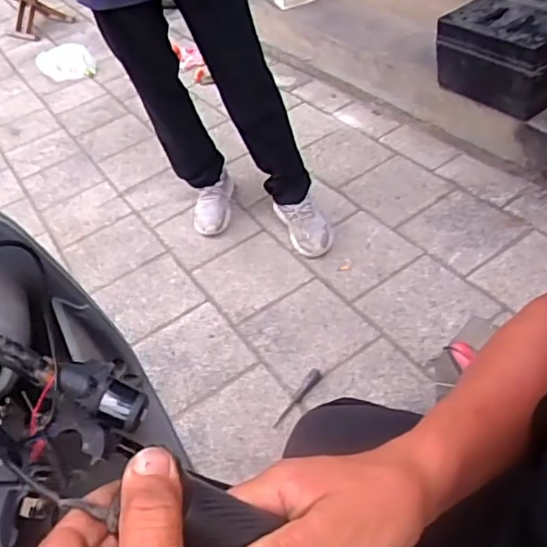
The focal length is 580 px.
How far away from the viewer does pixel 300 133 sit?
191.0cm

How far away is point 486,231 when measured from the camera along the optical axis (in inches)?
57.04

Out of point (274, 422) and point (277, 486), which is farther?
point (274, 422)

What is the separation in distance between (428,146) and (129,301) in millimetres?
994

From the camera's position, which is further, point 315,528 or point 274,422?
point 274,422

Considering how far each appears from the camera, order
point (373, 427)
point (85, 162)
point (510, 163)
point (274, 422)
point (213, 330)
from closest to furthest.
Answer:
point (373, 427) → point (274, 422) → point (213, 330) → point (510, 163) → point (85, 162)

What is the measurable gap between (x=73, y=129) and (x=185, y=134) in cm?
90.7

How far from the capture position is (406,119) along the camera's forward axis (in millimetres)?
1875

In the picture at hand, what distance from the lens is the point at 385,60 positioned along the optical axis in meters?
1.728

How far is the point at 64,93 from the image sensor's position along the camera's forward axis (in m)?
2.486

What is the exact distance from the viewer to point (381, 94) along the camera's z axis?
1.953 m

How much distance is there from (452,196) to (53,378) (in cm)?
135.0

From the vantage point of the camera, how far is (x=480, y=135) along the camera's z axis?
5.216ft

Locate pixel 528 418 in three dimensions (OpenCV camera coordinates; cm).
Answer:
(17.8, 10.1, 40.3)

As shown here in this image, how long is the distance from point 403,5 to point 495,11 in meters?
0.598

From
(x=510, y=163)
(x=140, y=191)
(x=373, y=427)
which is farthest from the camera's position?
(x=140, y=191)

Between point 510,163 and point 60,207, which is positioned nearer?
point 510,163

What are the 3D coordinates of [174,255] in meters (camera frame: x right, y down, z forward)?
(-0.277, -0.052, 1.610)

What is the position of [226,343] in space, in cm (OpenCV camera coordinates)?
(-11.2, 16.6, 137.5)

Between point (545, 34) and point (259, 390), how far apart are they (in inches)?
41.76

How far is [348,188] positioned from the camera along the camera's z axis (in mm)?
1682

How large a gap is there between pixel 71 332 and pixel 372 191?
1.251m

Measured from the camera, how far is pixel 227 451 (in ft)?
3.855
